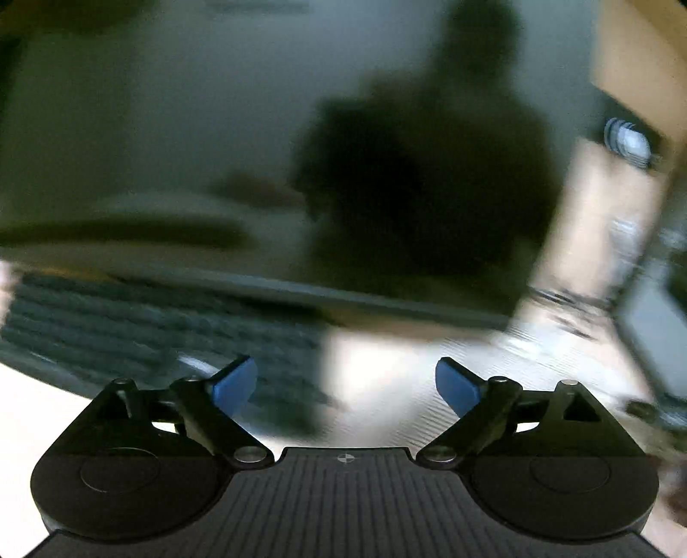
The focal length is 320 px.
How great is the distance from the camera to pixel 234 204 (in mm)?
229

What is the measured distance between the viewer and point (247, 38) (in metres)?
0.165

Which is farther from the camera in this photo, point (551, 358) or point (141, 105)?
point (551, 358)

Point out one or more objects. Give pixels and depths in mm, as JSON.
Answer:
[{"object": "shirt", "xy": [494, 356], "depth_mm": 328}, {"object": "dark keyboard", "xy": [142, 326], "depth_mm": 238}, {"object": "large monitor", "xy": [215, 129], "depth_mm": 198}]

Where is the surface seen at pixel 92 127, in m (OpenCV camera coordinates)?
(-0.193, -0.120, 0.172)

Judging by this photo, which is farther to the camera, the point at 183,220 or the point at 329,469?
the point at 183,220

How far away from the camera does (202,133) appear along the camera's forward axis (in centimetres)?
19.8

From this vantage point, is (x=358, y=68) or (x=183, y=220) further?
(x=183, y=220)

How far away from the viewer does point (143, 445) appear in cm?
5.6

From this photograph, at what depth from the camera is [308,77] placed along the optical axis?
0.188 meters

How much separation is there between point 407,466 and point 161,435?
5.6 centimetres

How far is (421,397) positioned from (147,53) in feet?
1.178

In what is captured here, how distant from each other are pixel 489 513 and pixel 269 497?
0.039 metres

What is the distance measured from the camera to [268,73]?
18.2cm

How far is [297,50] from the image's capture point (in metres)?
0.176

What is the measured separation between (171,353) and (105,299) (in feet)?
0.282

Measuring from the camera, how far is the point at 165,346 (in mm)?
237

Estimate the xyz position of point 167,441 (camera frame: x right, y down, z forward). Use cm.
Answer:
(-4.0, 3.6, 6.0)
